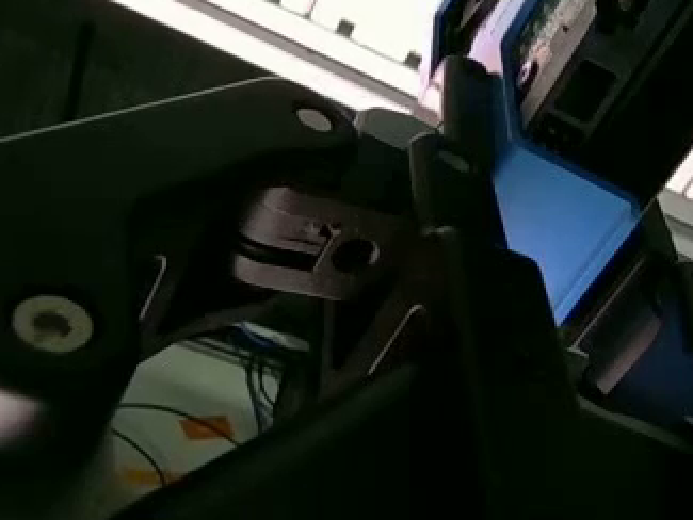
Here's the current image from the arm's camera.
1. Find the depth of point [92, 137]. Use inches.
3.7 inches
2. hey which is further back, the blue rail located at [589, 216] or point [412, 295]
the blue rail located at [589, 216]
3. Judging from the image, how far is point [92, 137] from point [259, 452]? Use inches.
1.6 inches
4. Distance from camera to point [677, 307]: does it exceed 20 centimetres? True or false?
false
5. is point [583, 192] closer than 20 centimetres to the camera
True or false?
true
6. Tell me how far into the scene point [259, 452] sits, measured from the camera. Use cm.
7.3 centimetres
